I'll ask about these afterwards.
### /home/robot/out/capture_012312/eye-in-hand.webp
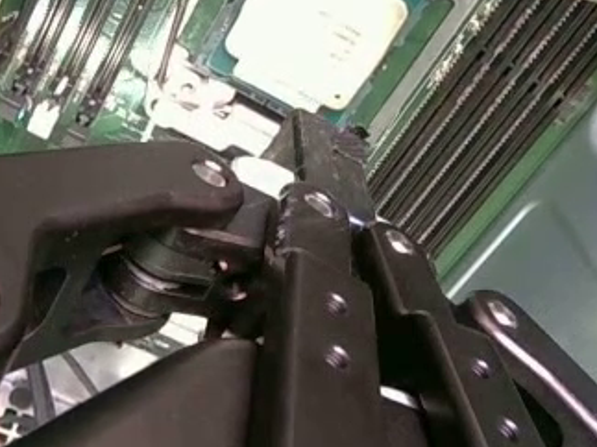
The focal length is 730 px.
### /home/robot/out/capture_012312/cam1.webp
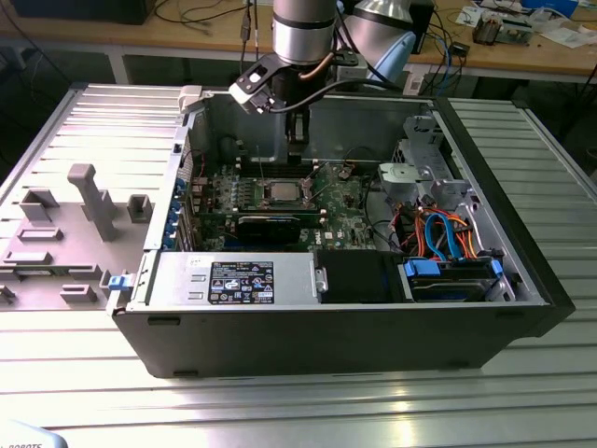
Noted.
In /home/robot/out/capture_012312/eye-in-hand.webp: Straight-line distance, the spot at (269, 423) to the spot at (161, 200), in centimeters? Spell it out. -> four centimetres
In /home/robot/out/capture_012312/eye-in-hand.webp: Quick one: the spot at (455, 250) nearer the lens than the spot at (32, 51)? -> no
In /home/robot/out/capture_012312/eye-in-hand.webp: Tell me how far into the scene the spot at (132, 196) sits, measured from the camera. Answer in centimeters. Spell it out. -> ten centimetres
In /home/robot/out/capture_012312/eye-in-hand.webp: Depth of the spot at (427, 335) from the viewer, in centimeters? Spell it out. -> ten centimetres
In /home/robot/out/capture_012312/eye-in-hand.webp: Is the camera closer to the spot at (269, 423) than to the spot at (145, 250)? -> yes
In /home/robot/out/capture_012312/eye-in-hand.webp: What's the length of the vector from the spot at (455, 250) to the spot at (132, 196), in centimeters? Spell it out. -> eighteen centimetres
